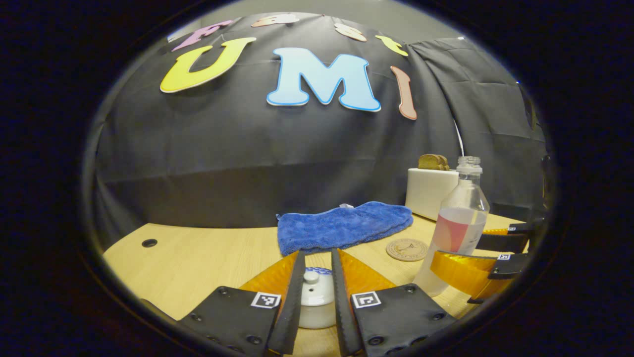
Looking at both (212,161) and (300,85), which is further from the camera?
(300,85)

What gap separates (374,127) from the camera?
471 mm

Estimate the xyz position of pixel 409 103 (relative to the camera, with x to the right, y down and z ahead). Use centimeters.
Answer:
(40.0, -39.2, 51.1)

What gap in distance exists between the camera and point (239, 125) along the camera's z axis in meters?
0.37

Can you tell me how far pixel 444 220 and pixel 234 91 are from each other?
22.21 inches

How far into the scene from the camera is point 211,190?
14.34 inches

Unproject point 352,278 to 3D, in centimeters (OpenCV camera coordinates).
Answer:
(2.3, 7.0, 8.4)

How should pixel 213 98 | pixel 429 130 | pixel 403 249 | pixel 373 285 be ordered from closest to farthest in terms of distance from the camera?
pixel 373 285, pixel 403 249, pixel 213 98, pixel 429 130

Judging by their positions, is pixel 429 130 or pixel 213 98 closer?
pixel 213 98

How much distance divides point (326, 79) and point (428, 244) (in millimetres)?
598

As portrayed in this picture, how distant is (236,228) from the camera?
405 mm

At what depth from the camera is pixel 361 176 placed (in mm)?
483

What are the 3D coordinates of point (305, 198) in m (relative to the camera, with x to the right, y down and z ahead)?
(-0.033, 0.047, 0.446)

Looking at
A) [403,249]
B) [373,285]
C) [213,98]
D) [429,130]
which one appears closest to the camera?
[373,285]

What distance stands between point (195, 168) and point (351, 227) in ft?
1.47

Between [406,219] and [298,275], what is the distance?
1.239 feet

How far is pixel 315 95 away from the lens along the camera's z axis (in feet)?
1.35

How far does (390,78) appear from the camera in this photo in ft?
1.55

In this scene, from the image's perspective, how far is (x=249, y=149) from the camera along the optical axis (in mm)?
384

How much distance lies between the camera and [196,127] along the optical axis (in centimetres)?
32.3

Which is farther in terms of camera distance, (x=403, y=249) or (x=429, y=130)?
(x=429, y=130)

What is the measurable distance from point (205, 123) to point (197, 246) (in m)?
0.37

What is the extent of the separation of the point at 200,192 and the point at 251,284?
40.2 cm
